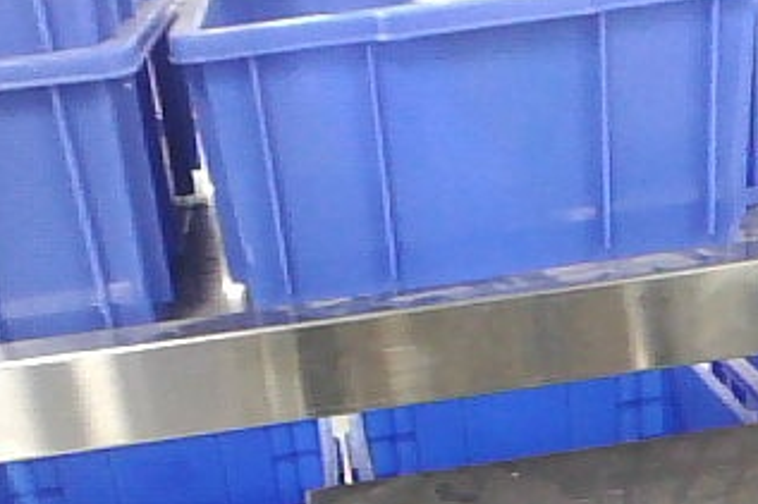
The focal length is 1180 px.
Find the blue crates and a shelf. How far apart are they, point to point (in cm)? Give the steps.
Blue crates: at (469, 108), depth ≈ 68.0 cm
Shelf: at (589, 333), depth ≈ 67.2 cm
Difference in the image plane ≈ 14.6 cm
Depth difference = 68.0 − 67.2 = 0.8 cm
Distance = √(difference in the image plane² + depth difference²) = √(14.6² + 0.8²) = 14.6 cm
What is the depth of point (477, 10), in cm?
65.0
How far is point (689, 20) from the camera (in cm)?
67.3
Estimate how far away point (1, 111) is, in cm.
64.1
